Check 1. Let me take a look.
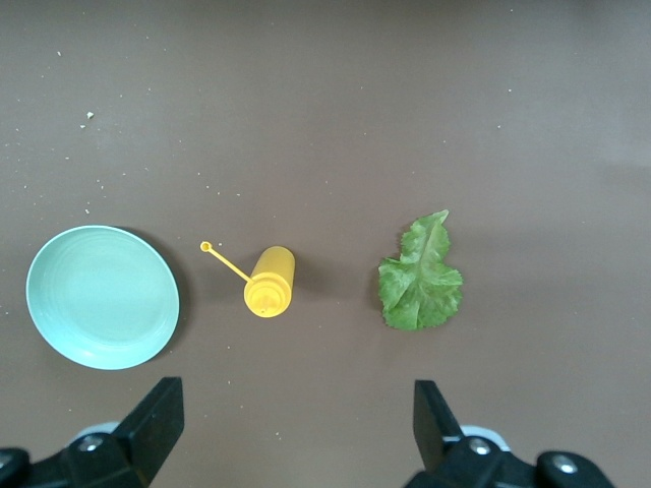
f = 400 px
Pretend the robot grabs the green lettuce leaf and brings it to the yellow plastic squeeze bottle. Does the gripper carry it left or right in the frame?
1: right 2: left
2

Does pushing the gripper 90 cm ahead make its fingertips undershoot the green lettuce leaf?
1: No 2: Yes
1

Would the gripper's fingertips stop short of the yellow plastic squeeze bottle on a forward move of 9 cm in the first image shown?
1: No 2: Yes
2

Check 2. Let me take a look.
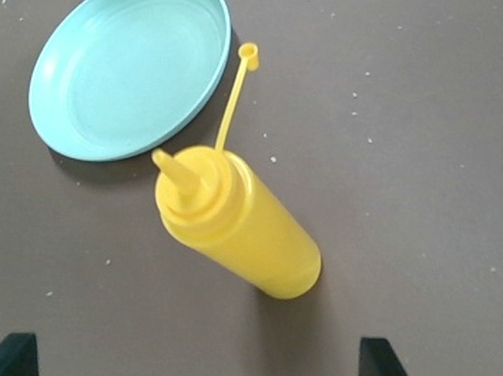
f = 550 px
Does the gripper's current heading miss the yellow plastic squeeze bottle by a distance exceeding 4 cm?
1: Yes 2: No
2

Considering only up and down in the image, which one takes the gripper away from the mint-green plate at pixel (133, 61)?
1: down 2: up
1

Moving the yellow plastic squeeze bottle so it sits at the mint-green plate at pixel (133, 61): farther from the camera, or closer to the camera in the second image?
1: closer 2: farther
2

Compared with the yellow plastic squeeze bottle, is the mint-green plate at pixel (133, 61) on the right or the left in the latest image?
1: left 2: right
1

